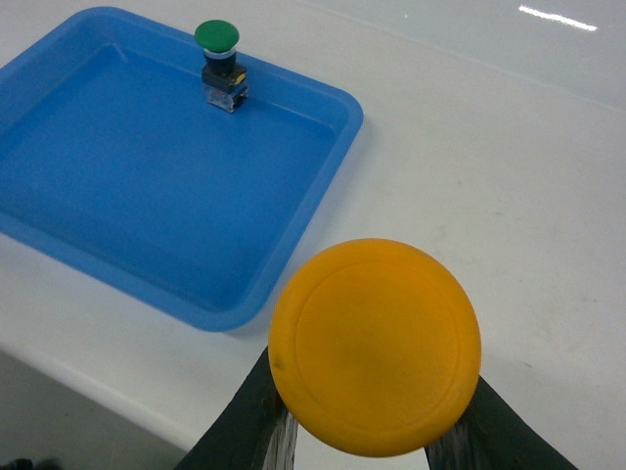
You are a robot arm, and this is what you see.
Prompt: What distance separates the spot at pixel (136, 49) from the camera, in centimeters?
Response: 43.0 cm.

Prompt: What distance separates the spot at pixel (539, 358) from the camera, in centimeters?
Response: 30.7 cm.

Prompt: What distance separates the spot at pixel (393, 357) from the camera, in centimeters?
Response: 6.7 cm.

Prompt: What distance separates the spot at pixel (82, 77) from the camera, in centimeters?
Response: 40.9 cm.

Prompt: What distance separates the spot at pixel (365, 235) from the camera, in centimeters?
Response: 34.7 cm.

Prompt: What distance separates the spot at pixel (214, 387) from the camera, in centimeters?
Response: 27.6 cm.

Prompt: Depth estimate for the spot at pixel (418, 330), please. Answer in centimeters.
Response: 6.9 cm.

